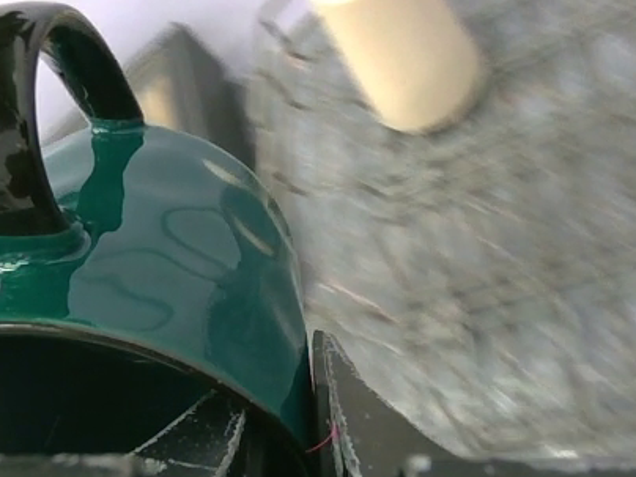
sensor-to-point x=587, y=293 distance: 341 millimetres
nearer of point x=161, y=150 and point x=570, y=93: point x=161, y=150
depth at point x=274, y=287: 119 millimetres
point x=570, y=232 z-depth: 363 millimetres
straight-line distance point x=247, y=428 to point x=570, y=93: 384 millimetres
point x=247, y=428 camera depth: 91 millimetres
